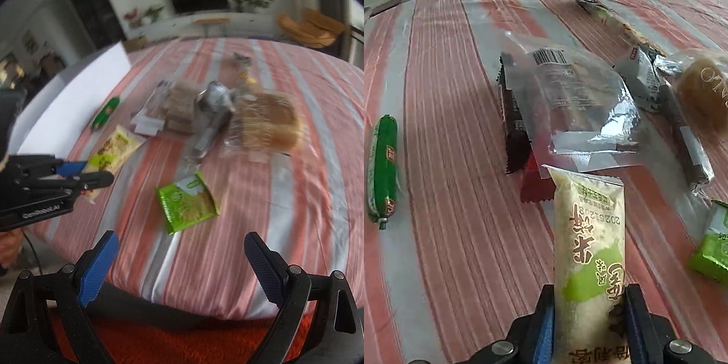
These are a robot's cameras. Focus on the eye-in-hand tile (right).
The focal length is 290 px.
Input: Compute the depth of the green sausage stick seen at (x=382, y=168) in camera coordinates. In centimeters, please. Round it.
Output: It's 18cm away.
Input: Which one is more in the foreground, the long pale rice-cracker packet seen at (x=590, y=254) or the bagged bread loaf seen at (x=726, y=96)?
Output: The long pale rice-cracker packet is closer to the camera.
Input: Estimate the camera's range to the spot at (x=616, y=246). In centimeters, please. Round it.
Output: Roughly 11cm from the viewpoint.
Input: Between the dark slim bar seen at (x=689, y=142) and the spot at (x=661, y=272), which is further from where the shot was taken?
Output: The dark slim bar seen at (x=689, y=142) is more distant.
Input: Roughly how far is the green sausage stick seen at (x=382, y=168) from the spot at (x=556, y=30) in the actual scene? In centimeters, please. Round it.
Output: Approximately 25cm.
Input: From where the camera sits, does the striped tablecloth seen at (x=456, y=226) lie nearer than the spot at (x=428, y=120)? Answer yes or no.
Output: Yes.
